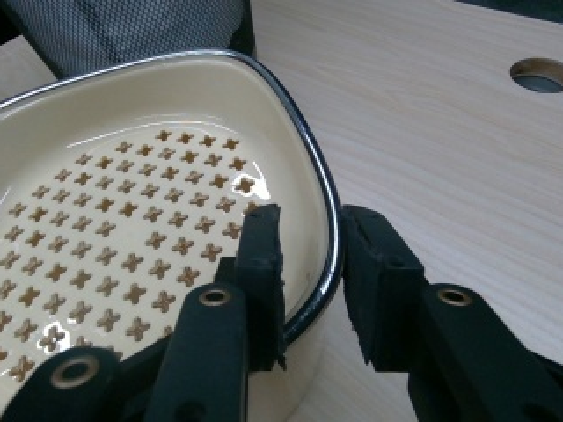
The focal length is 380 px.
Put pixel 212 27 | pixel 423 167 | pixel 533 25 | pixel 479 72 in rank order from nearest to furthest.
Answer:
pixel 423 167 < pixel 212 27 < pixel 479 72 < pixel 533 25

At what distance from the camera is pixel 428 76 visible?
0.34 meters

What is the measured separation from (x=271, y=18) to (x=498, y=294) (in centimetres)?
36.7

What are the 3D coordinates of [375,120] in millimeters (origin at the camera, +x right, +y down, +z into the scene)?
(77, -74, 313)

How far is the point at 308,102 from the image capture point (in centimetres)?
33.7

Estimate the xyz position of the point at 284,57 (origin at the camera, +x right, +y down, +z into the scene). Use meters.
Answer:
(0.003, -0.154, 0.382)

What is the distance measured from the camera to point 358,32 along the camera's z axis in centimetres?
39.3

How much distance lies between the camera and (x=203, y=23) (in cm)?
29.9

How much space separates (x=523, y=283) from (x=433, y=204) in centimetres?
7.0

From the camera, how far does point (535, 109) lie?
299 mm

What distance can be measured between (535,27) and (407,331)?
41.1 cm

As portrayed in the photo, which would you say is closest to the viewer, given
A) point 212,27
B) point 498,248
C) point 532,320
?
point 532,320

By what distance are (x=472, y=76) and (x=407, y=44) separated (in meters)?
0.07

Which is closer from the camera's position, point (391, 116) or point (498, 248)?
point (498, 248)

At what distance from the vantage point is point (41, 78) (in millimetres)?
416

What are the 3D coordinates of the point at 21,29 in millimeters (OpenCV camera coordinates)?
(-203, -143, 295)

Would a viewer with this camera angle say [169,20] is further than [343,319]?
Yes

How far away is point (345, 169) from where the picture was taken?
28.5cm

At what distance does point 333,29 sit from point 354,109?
0.13m

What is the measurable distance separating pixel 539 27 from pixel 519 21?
1.8 centimetres

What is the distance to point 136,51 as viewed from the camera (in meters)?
0.28

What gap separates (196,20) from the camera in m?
0.29

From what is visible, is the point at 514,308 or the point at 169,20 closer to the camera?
the point at 514,308
